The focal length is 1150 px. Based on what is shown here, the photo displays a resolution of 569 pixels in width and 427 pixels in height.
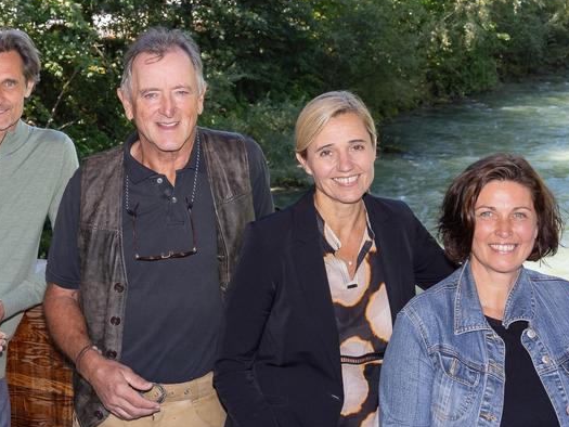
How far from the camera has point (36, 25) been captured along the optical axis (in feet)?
36.8

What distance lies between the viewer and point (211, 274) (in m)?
2.15

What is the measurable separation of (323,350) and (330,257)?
0.56ft

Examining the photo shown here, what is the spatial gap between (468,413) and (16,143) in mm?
1136

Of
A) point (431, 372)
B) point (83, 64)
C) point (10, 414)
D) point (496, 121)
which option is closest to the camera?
point (431, 372)

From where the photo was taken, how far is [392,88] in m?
18.6

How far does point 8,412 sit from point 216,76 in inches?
425

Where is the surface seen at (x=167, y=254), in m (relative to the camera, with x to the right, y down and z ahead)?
(-0.22, 0.08, 2.15)

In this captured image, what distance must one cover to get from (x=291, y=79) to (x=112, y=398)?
14.6 m

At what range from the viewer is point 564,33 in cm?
2278

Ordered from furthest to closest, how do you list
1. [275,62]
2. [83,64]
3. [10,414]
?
[275,62] → [83,64] → [10,414]

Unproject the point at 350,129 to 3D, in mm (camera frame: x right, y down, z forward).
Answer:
(115, -146, 2001)

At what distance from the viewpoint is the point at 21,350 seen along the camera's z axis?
269 centimetres

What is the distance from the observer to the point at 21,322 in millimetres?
2667

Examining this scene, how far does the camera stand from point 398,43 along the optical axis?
60.5 ft

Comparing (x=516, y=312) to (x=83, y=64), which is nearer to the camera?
(x=516, y=312)

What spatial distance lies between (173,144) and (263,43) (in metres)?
13.8

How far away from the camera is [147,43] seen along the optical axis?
7.09 feet

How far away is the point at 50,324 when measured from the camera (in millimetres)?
2257

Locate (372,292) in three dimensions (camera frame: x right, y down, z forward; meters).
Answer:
(0.15, 0.14, 2.03)

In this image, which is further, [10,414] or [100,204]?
[10,414]

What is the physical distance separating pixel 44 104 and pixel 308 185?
13.8ft

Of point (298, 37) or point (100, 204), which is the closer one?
point (100, 204)
